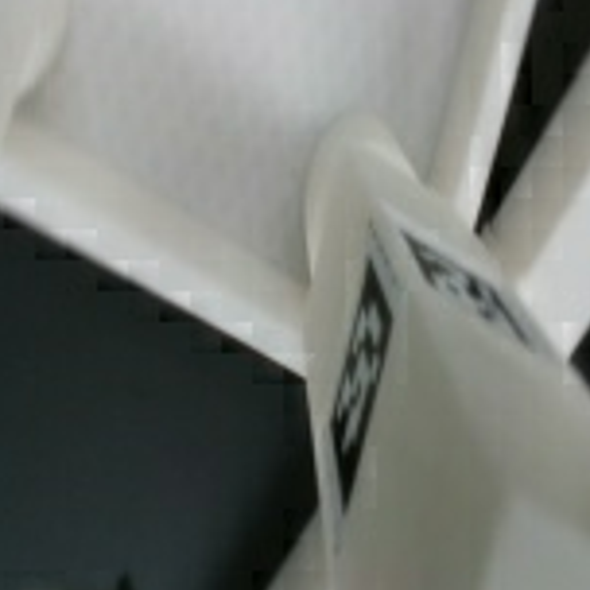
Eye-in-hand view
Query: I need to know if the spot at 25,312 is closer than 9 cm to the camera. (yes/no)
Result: no
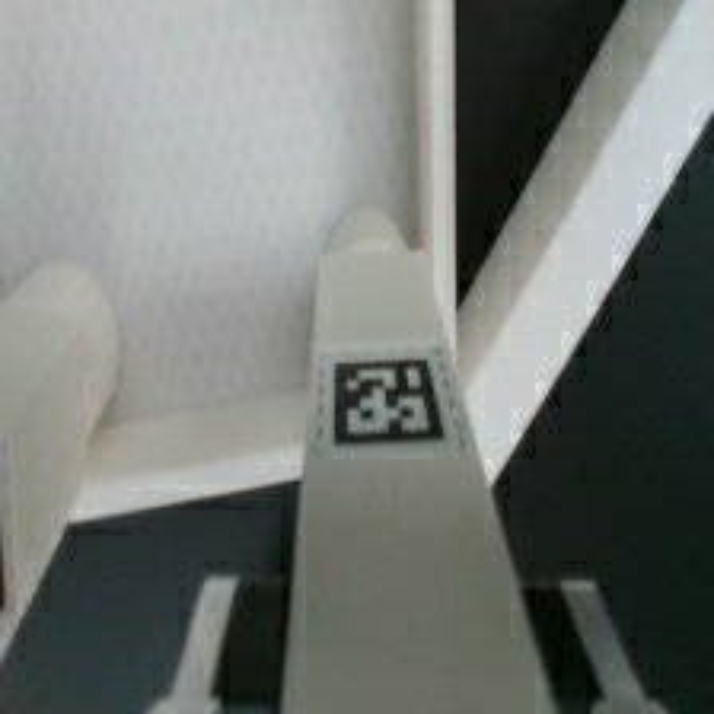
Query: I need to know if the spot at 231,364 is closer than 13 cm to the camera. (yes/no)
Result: no
